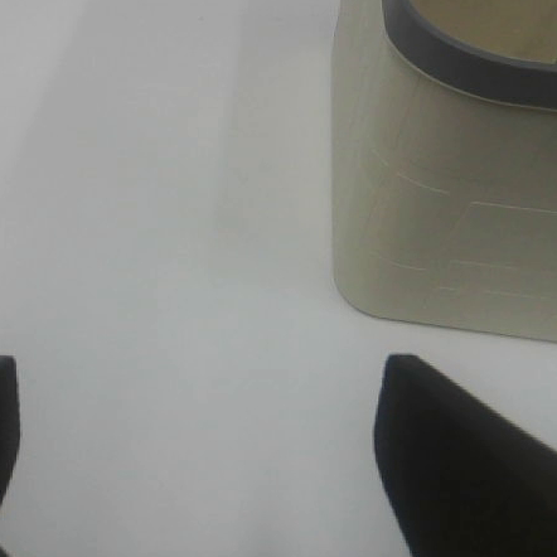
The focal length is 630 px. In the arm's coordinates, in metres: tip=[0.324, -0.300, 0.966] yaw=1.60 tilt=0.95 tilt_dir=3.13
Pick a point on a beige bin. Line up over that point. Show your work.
Beige bin: at (451, 209)
Where the gripper would land: below the image
Gap right in the image ≈ 0.143 m
Gap up in the image ≈ 0.150 m
Image right, in the arm's axes = (cos(yaw), sin(yaw)) = (cos(1.60), sin(1.60)) = (-0.029, 1.000)
Image up, in the arm's axes = (-sin(yaw), cos(yaw)) = (-1.000, -0.029)
Move = gap right × image right + gap up × image up = 0.143 × (-0.029, 1.000) + 0.150 × (-1.000, -0.029) = (-0.154, 0.139) m
Goal = tip + move = (0.324, -0.300) + (-0.154, 0.139) = (0.170, -0.161) m
Length of the move = √((-0.154)² + 0.139²) = 0.207 m
Lined up before moving (within 0.02 m)? 0.207 ≥ 0.02, so no
